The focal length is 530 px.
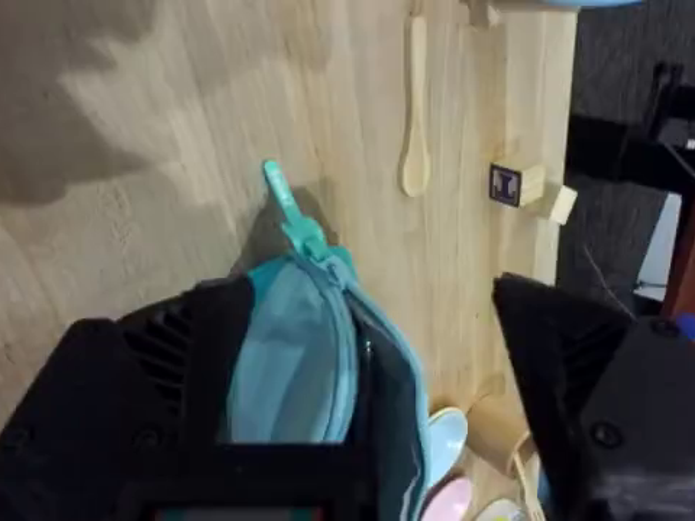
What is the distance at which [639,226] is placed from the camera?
111.10 inches

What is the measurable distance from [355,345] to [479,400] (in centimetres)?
31.5

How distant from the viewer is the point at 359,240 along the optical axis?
0.34 m

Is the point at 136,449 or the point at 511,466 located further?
the point at 511,466

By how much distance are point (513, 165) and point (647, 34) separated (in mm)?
2274

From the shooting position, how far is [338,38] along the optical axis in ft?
0.92

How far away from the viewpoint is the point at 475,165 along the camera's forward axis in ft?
1.28

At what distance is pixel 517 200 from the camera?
1.287 feet

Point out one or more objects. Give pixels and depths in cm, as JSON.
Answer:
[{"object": "bag", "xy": [291, 361], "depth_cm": 26.3}]

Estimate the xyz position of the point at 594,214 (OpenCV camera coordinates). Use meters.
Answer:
(1.156, -0.214, 2.430)

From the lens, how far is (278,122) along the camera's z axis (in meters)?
0.28

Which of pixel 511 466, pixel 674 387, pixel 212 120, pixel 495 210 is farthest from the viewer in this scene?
pixel 511 466

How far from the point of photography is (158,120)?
240 mm

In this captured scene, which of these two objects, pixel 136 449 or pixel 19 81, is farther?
pixel 19 81

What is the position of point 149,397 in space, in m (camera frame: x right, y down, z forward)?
(-0.051, 0.036, 0.141)

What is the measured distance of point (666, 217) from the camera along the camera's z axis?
9.691ft

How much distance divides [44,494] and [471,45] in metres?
0.33

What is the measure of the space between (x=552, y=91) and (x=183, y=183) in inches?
12.12
